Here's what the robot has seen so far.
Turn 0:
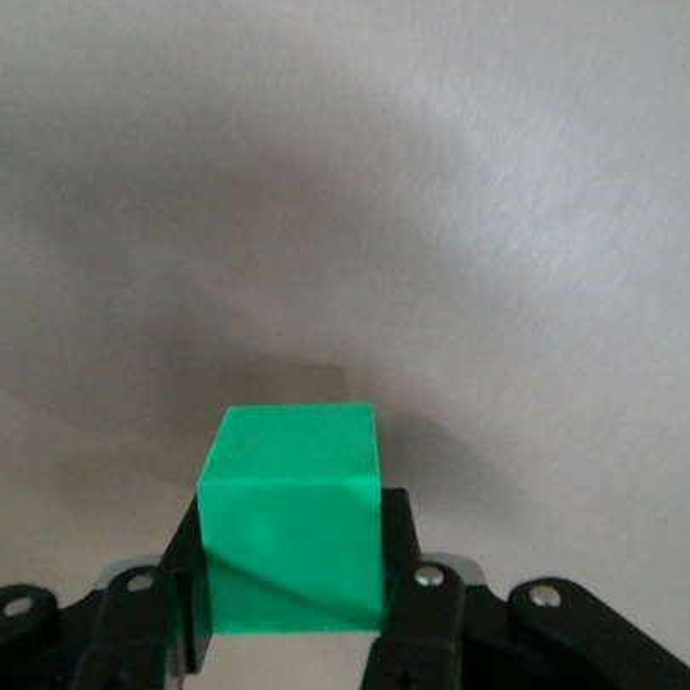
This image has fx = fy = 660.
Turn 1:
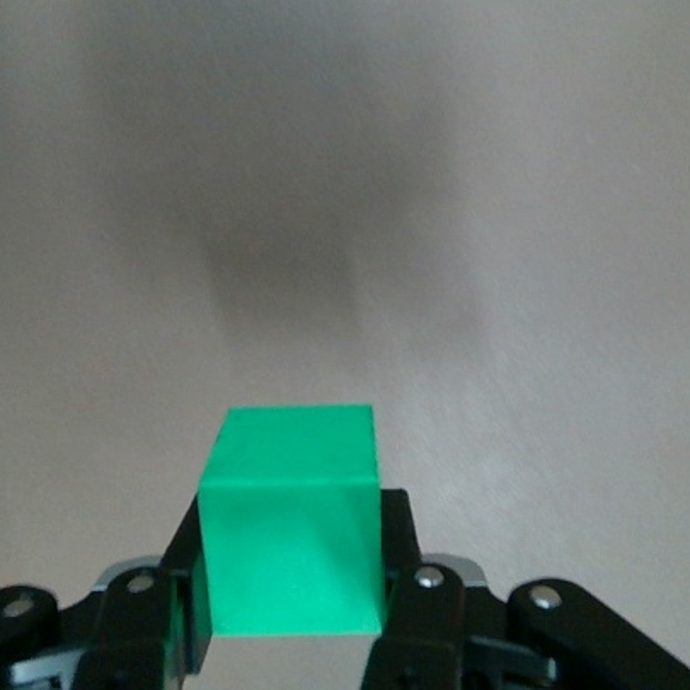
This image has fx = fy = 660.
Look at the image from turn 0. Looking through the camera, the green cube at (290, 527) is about 12.5 cm away.
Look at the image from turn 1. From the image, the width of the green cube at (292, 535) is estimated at 3.4 cm.
